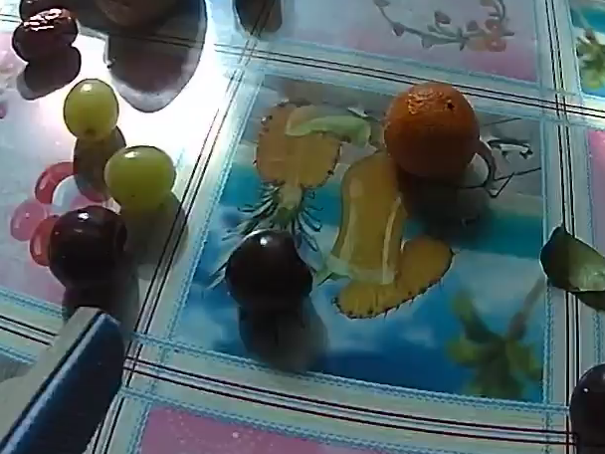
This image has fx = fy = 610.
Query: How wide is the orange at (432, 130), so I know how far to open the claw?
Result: In reality, the orange at (432, 130) is 0.035 m wide.
